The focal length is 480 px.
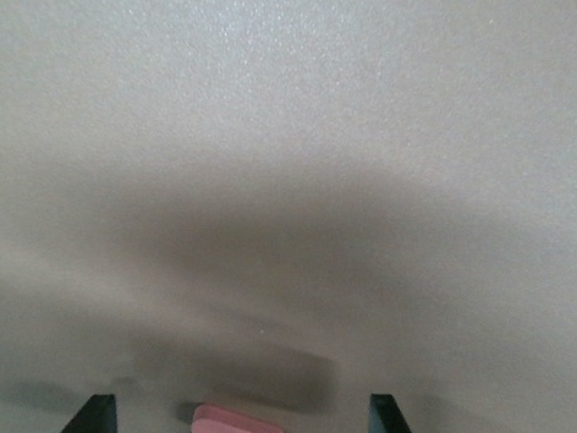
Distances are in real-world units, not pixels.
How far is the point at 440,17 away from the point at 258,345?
4.60 inches

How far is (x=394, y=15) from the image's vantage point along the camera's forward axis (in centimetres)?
14.0

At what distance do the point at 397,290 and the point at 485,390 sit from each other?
1.97 inches

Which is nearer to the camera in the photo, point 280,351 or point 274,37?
point 274,37

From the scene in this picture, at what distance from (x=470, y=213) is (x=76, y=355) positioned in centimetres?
13.9

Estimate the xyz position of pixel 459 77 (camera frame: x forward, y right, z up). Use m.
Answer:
(0.144, 0.051, 0.042)

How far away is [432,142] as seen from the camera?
14.8cm

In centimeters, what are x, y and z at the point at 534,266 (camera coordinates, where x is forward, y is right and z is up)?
(15.7, 8.1, -1.6)

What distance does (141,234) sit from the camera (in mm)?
150

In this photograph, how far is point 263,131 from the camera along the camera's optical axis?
145mm

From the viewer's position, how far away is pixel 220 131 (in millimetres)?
145

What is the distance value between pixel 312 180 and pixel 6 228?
0.10m

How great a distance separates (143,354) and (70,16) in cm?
10.8

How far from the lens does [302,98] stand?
14.4 centimetres

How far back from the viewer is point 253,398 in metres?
0.16

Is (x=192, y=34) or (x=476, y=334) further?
(x=476, y=334)

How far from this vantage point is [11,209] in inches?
5.79

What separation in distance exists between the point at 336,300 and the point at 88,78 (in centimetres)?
10.4

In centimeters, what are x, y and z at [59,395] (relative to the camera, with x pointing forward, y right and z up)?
(16.0, -8.0, -6.3)

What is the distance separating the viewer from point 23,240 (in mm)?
149
